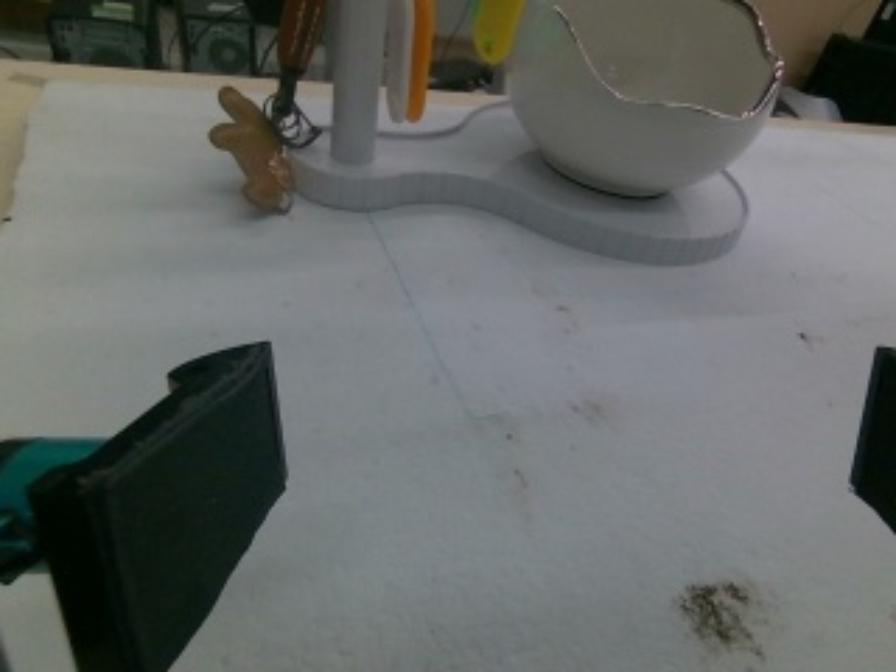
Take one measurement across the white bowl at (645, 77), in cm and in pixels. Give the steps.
Physical span ≈ 12.2 cm
Edges: (511, 98), (774, 98)
Span in the image = 774 − 511 = 263 px
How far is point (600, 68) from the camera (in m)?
0.350
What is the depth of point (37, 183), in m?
0.238
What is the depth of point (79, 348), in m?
0.181
